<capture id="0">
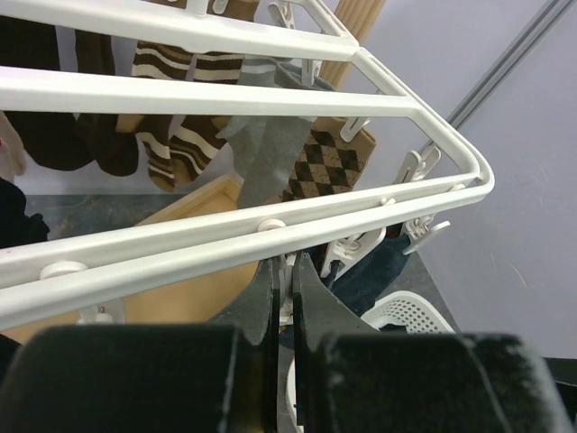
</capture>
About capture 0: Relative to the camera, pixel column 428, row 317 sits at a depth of 0.687 metres.
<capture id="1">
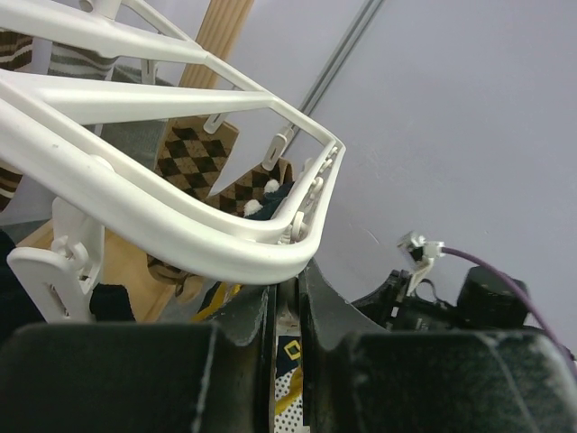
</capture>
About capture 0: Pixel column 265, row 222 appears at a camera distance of 0.136 metres.
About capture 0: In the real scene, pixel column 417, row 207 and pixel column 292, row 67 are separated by 0.204 metres, point to point.
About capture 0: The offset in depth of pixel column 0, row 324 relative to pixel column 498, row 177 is -0.673 metres.
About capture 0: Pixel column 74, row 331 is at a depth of 0.035 metres.
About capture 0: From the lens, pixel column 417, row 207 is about 0.189 metres away.
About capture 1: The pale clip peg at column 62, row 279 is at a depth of 0.121 metres.
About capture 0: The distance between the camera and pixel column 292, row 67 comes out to 0.326 metres.
